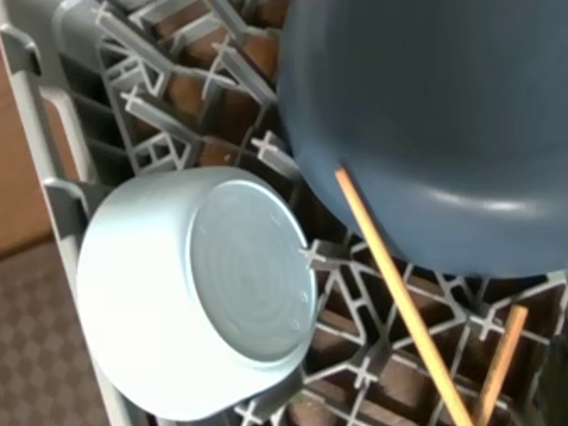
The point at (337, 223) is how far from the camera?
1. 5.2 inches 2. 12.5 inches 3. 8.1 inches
2. 12.5 inches
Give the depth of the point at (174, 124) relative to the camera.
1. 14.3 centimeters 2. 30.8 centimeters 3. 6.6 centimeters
2. 30.8 centimeters
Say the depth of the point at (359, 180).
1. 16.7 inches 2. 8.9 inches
2. 8.9 inches
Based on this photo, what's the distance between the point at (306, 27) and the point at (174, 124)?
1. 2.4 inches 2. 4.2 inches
2. 4.2 inches
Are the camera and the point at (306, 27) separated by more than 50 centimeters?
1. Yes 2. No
2. No
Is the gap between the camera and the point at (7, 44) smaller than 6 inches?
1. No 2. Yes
1. No
